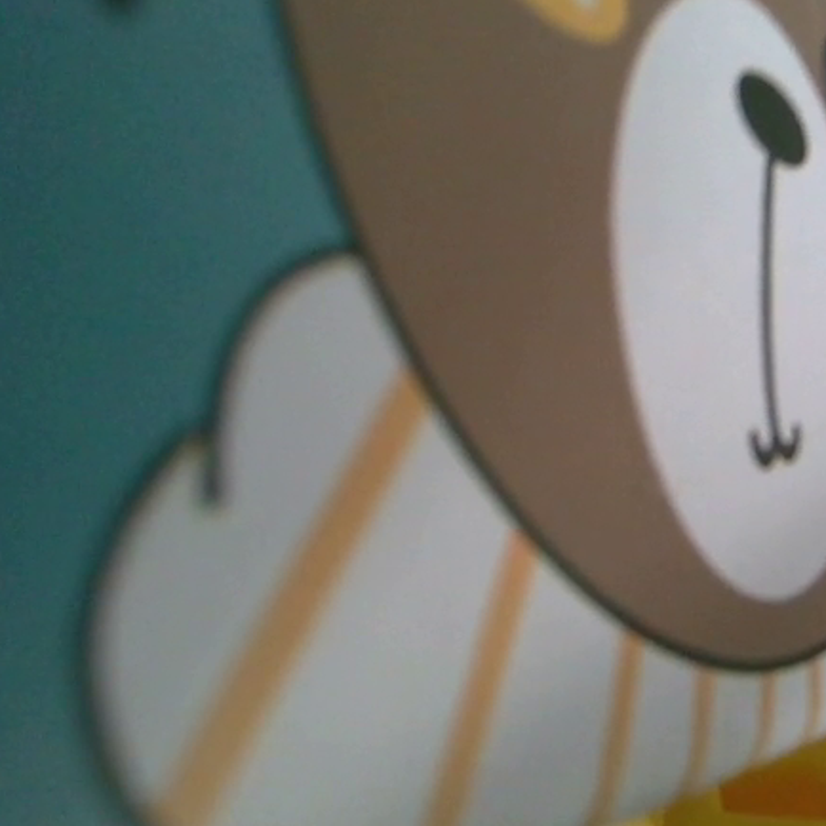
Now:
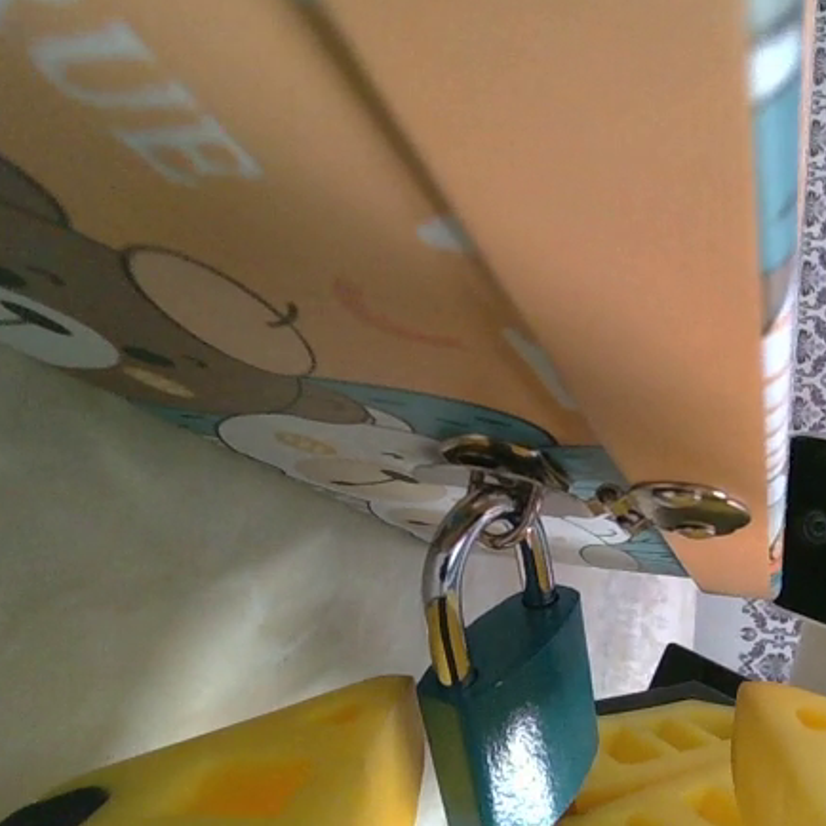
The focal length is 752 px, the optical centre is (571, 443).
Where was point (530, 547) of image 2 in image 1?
moved
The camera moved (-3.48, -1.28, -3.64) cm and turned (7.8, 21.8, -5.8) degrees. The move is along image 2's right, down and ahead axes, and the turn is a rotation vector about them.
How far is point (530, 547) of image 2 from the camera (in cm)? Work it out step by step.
Match in image 1: it moved, so can't triangulate
Depth by eye: about 9.7 cm
